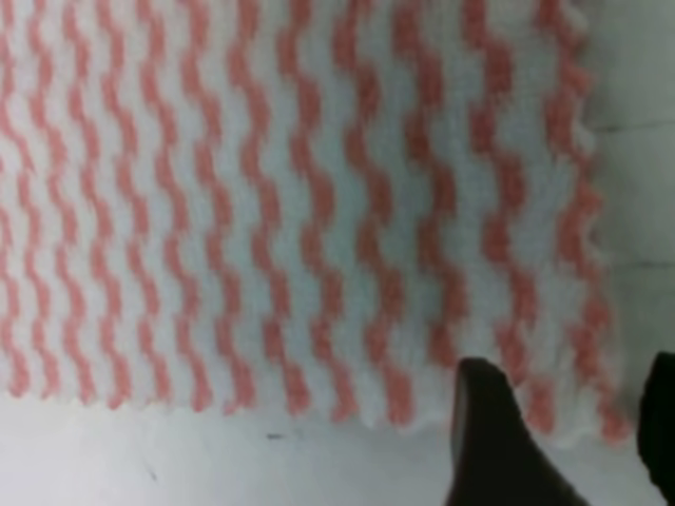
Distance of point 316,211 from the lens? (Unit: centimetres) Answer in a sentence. It's about 15.2 cm away.
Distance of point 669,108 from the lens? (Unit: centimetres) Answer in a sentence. It's about 12.1 cm away.
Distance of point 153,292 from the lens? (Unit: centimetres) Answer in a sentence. It's about 17.5 cm away.
